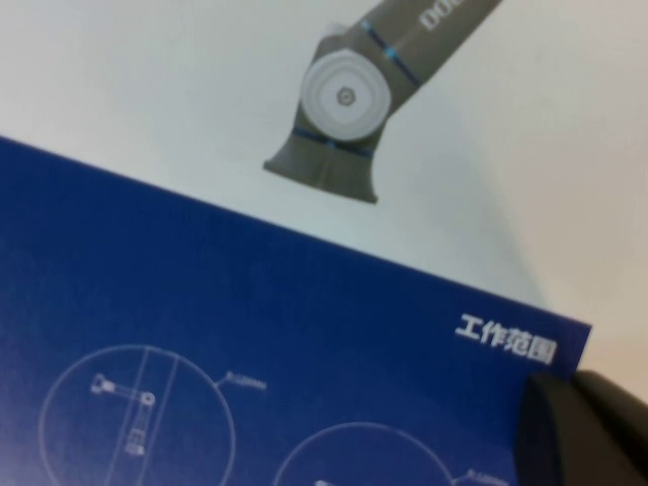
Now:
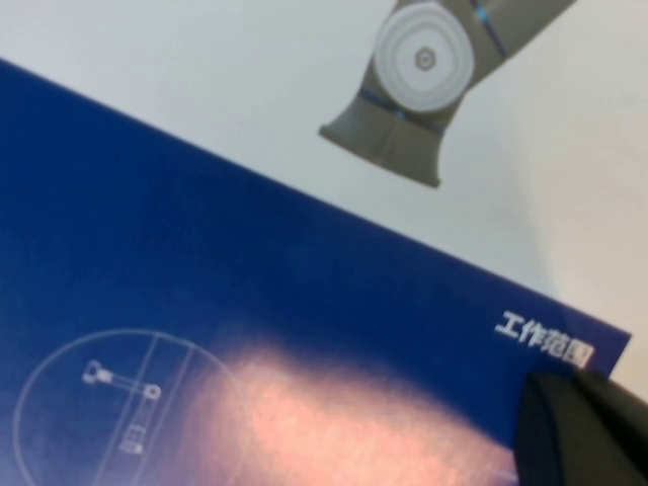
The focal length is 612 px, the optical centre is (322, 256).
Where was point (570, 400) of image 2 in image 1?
on the gripper
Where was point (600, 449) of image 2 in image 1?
on the gripper
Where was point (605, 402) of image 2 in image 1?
on the gripper
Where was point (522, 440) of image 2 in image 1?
on the gripper
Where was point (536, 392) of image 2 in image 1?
on the gripper
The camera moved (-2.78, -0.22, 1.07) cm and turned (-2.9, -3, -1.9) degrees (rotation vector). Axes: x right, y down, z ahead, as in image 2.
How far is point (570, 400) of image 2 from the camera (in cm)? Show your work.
Match in image 1: it moves with the camera, so can't triangulate
Estimated depth ≈ 10.2 cm
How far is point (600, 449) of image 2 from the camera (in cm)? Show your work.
Match in image 1: it moves with the camera, so can't triangulate
Estimated depth ≈ 8.8 cm
